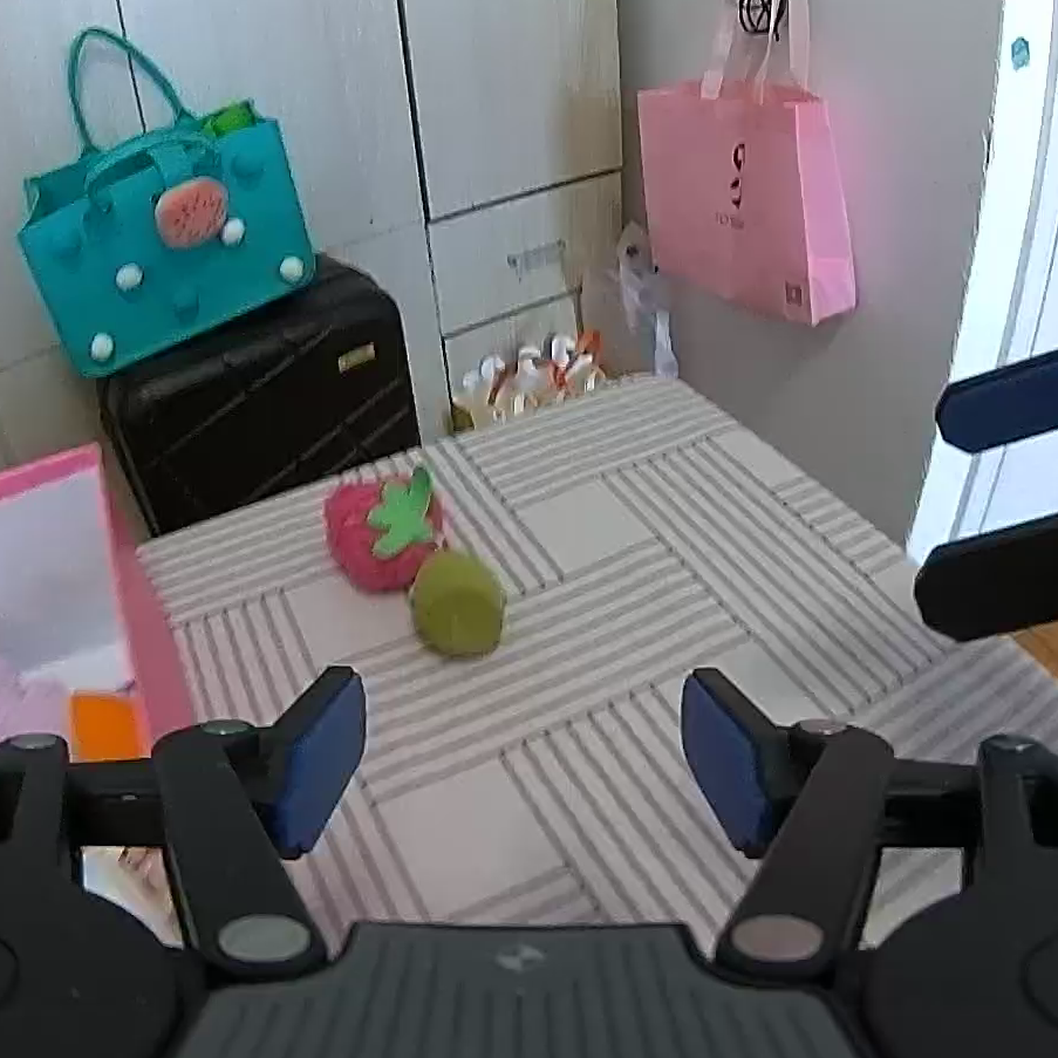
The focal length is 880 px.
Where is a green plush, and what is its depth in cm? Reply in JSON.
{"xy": [458, 605], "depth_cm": 36.9}
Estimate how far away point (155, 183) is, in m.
0.793
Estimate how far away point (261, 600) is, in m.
0.419
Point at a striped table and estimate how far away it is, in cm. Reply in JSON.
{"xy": [628, 570], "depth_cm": 42.3}
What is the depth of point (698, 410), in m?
0.531
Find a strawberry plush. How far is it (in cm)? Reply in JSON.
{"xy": [384, 523], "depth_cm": 40.6}
